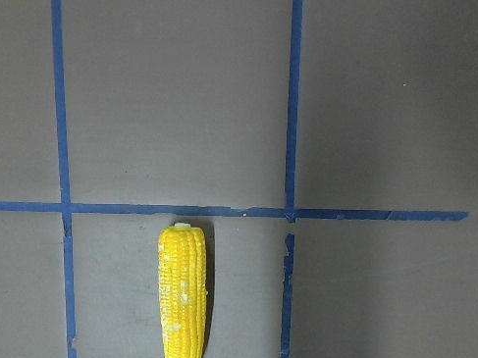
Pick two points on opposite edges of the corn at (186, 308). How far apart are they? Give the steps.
True size: about 4.5 cm
Opposite edges: (160, 309), (205, 308)
Apparent size = sqrt((205 - 160)^2 + (309 - 308)^2) = 45 px
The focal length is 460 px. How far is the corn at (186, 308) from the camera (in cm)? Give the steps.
Depth = focal length * true size / apparent size = 460 * 4.5 / 45 = 46.0 cm
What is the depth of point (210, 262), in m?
0.487
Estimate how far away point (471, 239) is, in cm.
47.3
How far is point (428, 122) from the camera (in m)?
0.453
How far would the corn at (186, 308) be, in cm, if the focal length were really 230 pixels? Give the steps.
Depth = focal length * true size / apparent size = 230 * 4.5 / 45 = 23.0 cm
